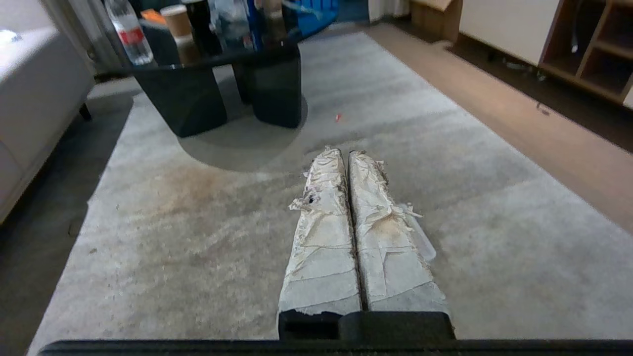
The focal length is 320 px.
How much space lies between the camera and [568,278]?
0.781 m

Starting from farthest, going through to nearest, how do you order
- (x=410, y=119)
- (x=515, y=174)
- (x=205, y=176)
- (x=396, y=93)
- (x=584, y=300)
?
1. (x=396, y=93)
2. (x=410, y=119)
3. (x=205, y=176)
4. (x=515, y=174)
5. (x=584, y=300)

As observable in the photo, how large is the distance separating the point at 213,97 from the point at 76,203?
0.665 meters

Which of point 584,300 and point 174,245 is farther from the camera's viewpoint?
point 174,245

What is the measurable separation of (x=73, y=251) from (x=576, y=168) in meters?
1.682

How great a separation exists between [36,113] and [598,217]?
1.913 m

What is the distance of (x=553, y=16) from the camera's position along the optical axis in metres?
1.304

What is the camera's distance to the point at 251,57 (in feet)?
3.092

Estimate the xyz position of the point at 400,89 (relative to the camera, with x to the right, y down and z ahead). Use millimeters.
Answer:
(418, -459, 1600)

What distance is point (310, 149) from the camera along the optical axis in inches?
50.61

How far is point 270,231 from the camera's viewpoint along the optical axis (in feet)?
3.227

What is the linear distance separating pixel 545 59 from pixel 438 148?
0.711 m

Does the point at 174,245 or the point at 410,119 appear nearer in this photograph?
the point at 174,245

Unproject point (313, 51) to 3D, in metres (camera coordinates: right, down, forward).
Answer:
(-0.026, -0.867, 2.122)

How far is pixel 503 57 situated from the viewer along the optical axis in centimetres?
176.6

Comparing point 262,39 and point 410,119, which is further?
point 410,119

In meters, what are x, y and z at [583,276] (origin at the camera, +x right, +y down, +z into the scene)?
(0.661, 0.236, 0.783)

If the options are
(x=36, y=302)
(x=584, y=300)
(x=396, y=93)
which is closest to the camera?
(x=584, y=300)

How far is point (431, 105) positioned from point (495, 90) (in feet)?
1.126

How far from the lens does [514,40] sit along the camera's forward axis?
150.8 cm

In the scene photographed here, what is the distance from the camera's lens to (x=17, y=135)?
1068 millimetres

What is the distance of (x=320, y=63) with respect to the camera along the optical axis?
1.954m

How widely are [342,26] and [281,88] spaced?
1425mm
